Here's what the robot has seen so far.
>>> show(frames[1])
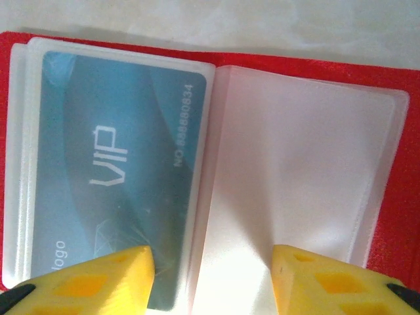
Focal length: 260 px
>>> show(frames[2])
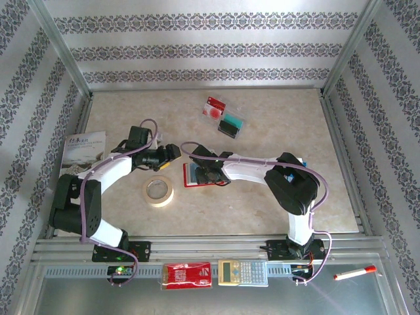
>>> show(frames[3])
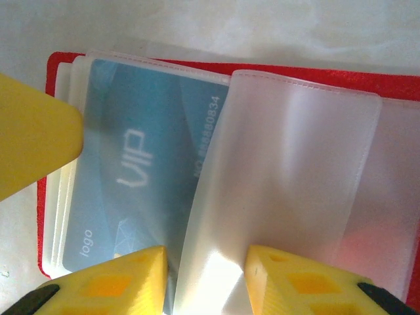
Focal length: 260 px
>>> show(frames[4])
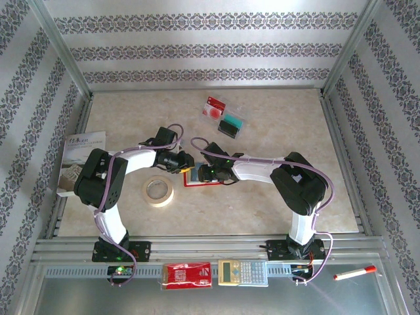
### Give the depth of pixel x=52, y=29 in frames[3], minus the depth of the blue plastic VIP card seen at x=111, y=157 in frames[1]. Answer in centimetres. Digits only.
3

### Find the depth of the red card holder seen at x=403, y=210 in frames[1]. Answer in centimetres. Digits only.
9

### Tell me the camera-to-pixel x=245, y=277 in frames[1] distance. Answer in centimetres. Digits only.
9

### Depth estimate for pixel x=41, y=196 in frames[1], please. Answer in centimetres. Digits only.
9

